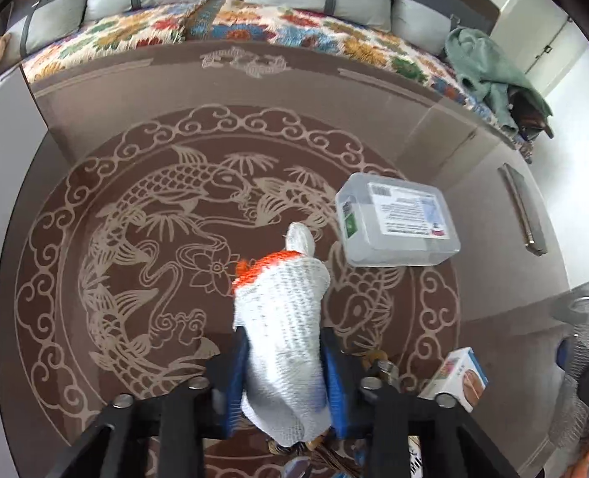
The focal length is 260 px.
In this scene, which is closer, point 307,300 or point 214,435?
point 214,435

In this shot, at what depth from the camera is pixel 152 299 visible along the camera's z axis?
13.5cm

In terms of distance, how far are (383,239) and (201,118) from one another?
187 millimetres

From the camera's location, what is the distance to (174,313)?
13.6cm

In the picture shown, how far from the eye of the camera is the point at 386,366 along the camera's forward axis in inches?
4.86

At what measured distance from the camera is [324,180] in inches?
8.03

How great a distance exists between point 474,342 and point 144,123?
1.192ft

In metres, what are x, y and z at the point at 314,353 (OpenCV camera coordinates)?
(0.009, 0.046, 0.097)

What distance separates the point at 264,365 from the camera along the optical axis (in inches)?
3.66

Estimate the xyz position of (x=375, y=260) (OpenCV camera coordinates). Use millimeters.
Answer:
(55, 14, 169)

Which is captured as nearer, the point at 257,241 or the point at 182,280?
the point at 182,280

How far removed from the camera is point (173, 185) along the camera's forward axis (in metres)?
0.171

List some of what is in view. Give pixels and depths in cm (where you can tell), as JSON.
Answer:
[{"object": "clear plastic box", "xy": [396, 218]}, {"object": "floral cover", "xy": [288, 23]}, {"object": "dark flat bar", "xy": [523, 209]}, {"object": "small printed carton", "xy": [460, 376], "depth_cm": 13.4}, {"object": "green cloth", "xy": [492, 72]}, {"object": "white knitted glove", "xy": [284, 313], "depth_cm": 10.6}]

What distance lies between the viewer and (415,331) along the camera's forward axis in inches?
6.61

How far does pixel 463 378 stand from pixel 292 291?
14.5 centimetres

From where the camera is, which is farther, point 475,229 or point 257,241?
point 475,229

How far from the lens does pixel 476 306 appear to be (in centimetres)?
19.4

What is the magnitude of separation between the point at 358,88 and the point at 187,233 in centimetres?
28.9
